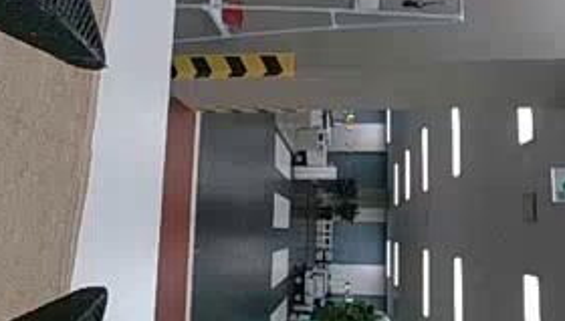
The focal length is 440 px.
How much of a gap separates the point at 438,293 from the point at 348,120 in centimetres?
553.7

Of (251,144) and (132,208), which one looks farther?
(251,144)

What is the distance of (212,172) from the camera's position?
366.1cm

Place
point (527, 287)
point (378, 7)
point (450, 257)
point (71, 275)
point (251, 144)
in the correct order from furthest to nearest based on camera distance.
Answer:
point (450, 257) → point (251, 144) → point (527, 287) → point (378, 7) → point (71, 275)

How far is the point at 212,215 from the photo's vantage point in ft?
12.00

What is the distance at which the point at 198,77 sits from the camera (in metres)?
2.38

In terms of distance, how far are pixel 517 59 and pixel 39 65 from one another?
2.19 meters

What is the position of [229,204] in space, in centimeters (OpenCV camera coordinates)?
(-51.5, 42.7, 419.9)

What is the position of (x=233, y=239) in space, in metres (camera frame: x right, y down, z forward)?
(-0.490, 0.780, 4.314)

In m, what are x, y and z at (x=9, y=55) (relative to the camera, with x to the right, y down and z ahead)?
(-0.207, -0.080, 0.331)

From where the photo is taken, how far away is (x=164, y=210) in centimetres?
265.4

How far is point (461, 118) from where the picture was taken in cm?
620.7

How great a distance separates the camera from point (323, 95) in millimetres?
2655

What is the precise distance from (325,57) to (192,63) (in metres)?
0.70

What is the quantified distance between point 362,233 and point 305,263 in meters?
1.64

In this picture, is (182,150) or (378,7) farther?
(182,150)

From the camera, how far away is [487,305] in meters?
4.90

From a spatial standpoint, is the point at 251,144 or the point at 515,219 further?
the point at 251,144

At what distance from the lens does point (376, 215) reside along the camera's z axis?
36.426 ft

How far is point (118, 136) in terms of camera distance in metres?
0.50

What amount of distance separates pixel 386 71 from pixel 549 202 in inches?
84.53

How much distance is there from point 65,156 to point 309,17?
6.710ft

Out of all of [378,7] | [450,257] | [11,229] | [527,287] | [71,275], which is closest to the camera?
[11,229]
